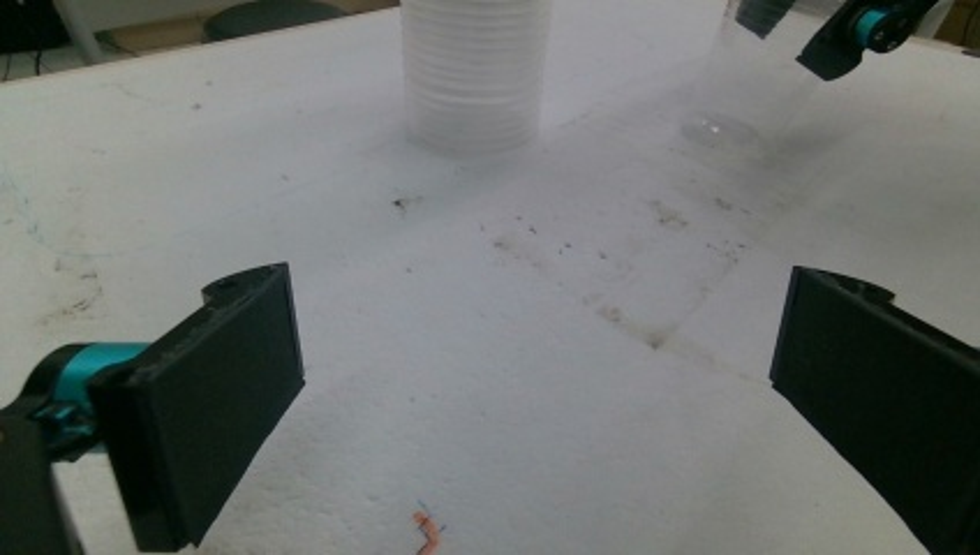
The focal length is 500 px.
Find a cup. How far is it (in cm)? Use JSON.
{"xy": [474, 40], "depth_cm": 21.5}
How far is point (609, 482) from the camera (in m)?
0.13
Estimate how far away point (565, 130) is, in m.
0.28
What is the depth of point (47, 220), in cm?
19.8
